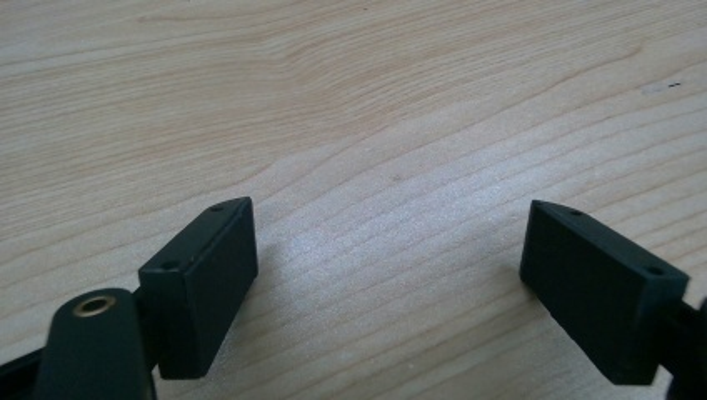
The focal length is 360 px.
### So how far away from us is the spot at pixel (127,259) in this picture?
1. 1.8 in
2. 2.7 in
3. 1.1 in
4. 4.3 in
4

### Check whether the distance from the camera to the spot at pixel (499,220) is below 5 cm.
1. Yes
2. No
2

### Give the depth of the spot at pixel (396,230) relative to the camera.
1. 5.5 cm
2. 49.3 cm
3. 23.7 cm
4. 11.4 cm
4

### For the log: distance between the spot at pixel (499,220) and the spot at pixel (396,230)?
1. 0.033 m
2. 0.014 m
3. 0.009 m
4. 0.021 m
1

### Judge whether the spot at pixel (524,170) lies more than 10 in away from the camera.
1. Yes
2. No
2

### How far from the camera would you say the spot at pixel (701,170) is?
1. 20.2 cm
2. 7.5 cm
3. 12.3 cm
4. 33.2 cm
3

